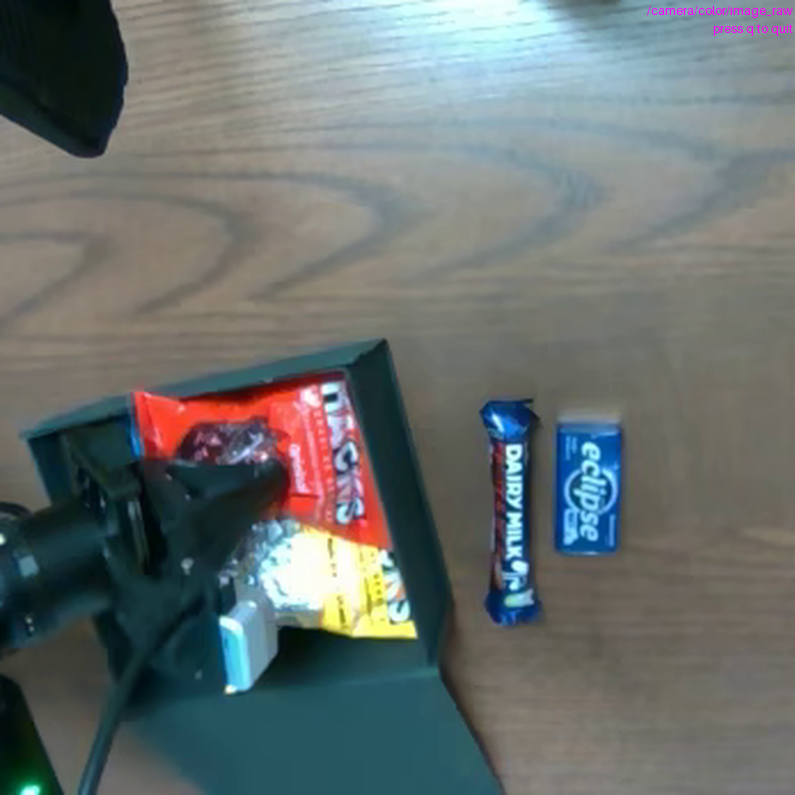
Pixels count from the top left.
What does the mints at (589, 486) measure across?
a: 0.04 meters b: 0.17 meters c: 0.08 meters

a: 0.04 meters

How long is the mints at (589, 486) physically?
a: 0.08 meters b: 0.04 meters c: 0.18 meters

a: 0.08 meters

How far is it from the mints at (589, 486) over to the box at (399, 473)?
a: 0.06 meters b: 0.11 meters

b: 0.11 meters

